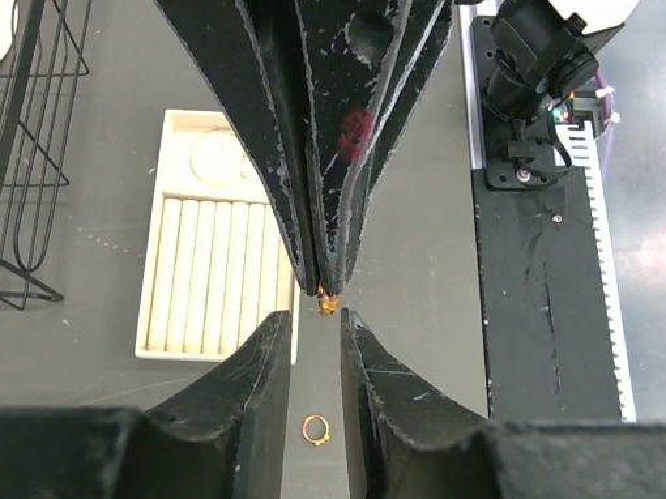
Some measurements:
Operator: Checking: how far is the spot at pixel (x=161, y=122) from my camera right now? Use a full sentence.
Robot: The camera sees the spot at pixel (x=161, y=122) at a depth of 0.500 meters.
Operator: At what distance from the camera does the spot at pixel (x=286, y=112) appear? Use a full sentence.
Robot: The range from the camera to the spot at pixel (x=286, y=112) is 0.103 meters.
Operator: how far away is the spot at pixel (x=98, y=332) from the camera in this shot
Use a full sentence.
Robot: Measured from the camera, the spot at pixel (x=98, y=332) is 0.438 meters away.
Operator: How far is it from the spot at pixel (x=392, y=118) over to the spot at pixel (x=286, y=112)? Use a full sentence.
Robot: The distance separating the spot at pixel (x=392, y=118) and the spot at pixel (x=286, y=112) is roughly 0.042 meters.
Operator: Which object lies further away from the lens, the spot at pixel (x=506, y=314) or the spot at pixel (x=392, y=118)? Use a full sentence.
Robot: Measured from the camera, the farther of the spot at pixel (x=506, y=314) and the spot at pixel (x=392, y=118) is the spot at pixel (x=506, y=314).
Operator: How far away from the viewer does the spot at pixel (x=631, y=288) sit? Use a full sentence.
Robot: Looking through the camera, the spot at pixel (x=631, y=288) is about 0.489 meters away.
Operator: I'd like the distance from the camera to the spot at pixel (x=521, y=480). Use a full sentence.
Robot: The spot at pixel (x=521, y=480) sits 0.032 meters from the camera.
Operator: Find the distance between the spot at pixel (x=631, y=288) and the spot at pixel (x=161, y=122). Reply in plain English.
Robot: Straight-line distance, the spot at pixel (x=631, y=288) to the spot at pixel (x=161, y=122): 0.480 meters.
